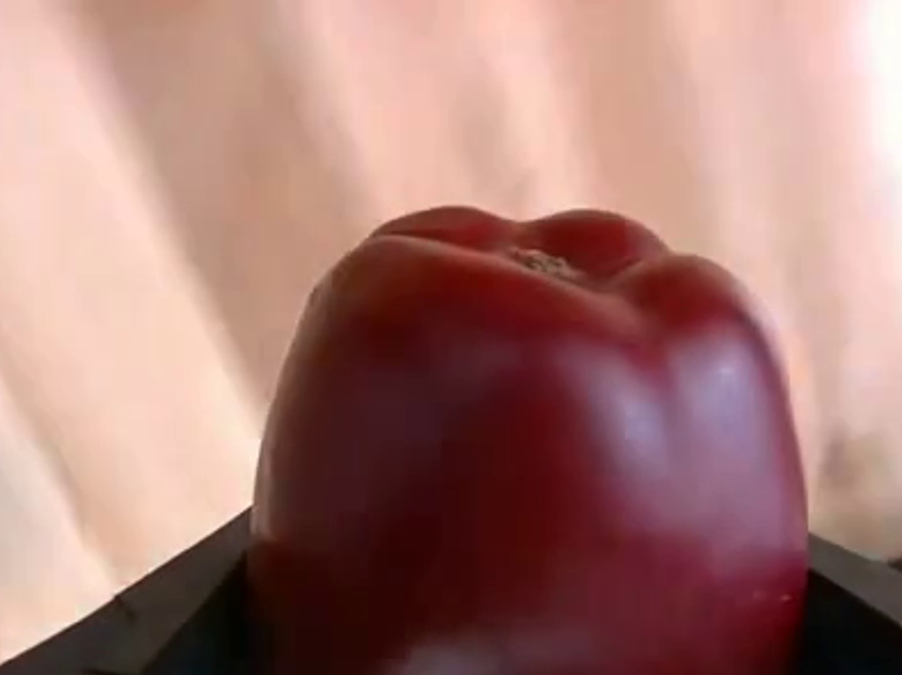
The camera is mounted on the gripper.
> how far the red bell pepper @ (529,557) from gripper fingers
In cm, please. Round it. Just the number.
4
